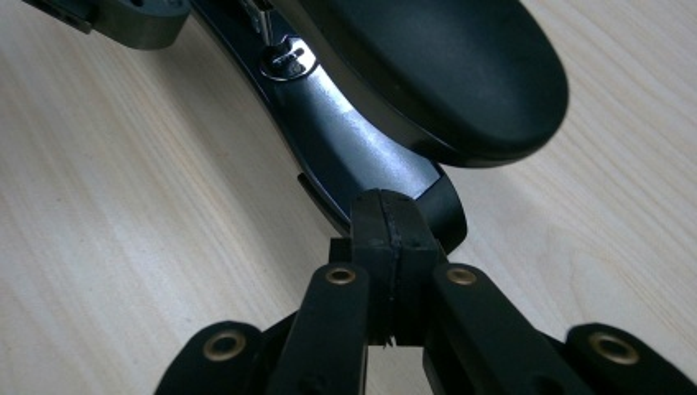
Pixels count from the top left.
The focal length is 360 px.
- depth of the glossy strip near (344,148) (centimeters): 14.8
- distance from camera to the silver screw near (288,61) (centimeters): 15.7
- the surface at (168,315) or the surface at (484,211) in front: surface at (168,315)
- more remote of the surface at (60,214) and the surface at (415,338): surface at (60,214)
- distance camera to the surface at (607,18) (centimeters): 19.8
